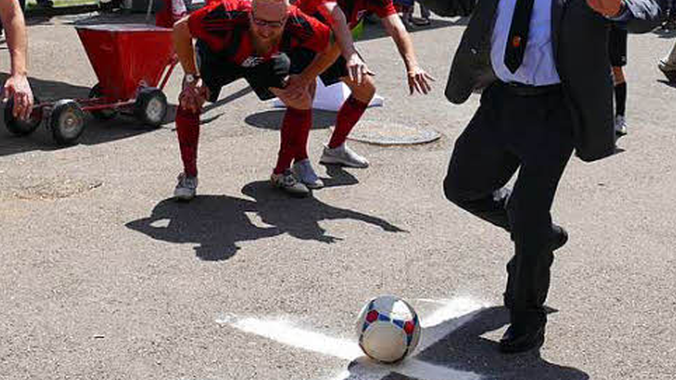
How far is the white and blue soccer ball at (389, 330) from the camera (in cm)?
457.0
